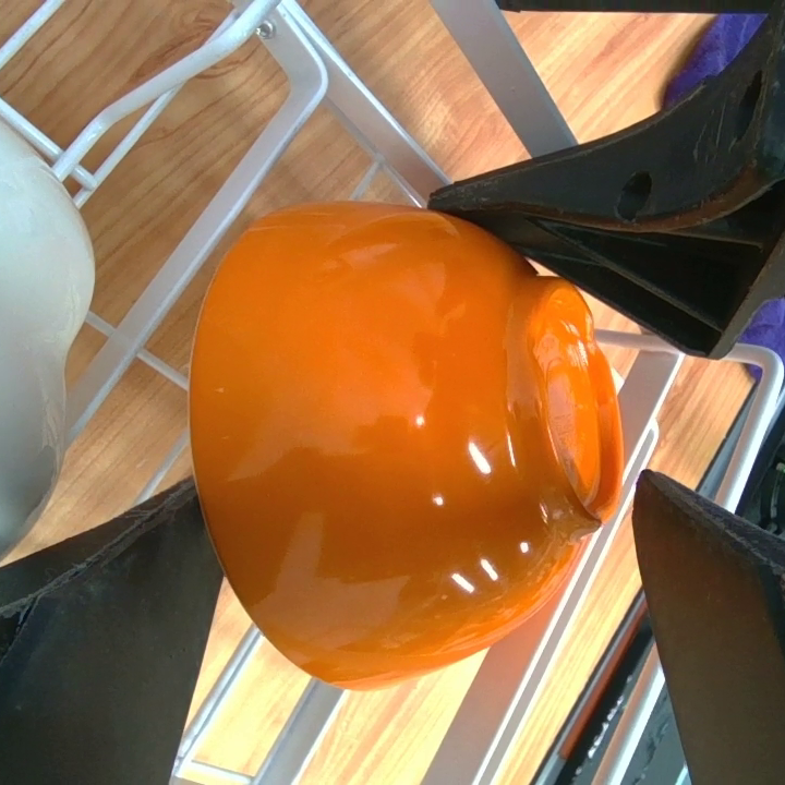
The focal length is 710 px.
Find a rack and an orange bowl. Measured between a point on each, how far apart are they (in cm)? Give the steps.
Rack: pixel (482, 737), depth ≈ 18.0 cm
Orange bowl: pixel (405, 415), depth ≈ 12.1 cm
Offset across the image ≈ 8.5 cm
Depth offset = 18.0 - 12.1 = 5.9 cm
Total distance = sqrt(offset across the image^2 + depth offset^2) = sqrt(8.5^2 + 5.9^2) = 10.3 cm
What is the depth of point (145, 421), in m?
0.213
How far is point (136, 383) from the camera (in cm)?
21.0
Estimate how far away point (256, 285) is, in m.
0.128
